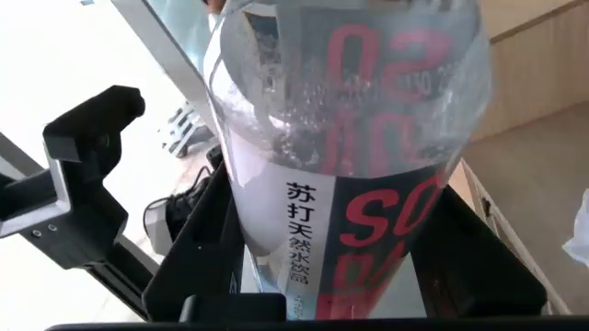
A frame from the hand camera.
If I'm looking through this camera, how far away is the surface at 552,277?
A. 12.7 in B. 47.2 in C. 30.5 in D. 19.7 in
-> D
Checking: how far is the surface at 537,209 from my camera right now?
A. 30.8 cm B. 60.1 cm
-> B
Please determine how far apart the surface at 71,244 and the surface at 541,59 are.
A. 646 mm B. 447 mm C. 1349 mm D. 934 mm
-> D
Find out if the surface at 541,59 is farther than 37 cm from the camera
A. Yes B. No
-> A
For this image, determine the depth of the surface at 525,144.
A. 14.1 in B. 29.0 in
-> B
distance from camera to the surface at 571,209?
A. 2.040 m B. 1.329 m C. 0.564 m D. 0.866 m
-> C
